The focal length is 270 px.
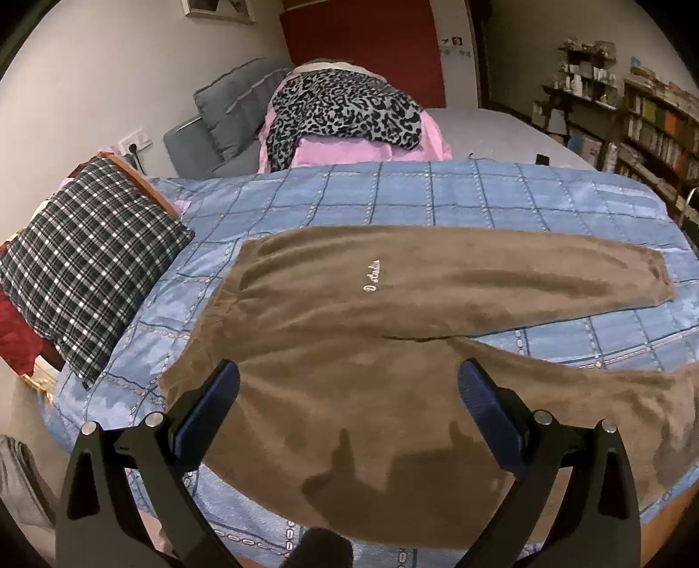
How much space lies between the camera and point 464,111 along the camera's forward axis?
202.0 centimetres

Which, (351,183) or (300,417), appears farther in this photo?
(351,183)

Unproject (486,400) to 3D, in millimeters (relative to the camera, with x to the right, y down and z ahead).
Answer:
(49, 41, 80)

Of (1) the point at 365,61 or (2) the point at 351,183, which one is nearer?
(2) the point at 351,183

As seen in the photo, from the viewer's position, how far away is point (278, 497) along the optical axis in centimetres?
18.6

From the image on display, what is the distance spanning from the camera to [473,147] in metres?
1.265

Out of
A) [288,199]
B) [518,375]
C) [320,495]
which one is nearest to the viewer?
[320,495]

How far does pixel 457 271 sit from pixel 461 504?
0.308 metres

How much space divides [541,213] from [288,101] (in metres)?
1.294

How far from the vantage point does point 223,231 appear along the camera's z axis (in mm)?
586

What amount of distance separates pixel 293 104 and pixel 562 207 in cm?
126.1

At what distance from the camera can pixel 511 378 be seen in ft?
0.835

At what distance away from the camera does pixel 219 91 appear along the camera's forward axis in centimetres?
92.1

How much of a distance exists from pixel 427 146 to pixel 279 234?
0.762 metres

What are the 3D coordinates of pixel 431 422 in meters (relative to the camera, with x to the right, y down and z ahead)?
(0.084, 0.141, 0.241)

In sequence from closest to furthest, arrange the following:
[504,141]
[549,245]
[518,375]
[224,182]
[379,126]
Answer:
[518,375]
[549,245]
[224,182]
[379,126]
[504,141]

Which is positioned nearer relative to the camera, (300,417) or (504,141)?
(300,417)

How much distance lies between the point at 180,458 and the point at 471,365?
0.353 feet

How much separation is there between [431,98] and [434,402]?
11.332 feet

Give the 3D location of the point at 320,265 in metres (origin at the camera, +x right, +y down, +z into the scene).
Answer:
(-0.047, -0.030, 0.432)

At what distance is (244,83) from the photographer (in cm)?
112.3

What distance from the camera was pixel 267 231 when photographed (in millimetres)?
544

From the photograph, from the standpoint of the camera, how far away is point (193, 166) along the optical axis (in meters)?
1.037
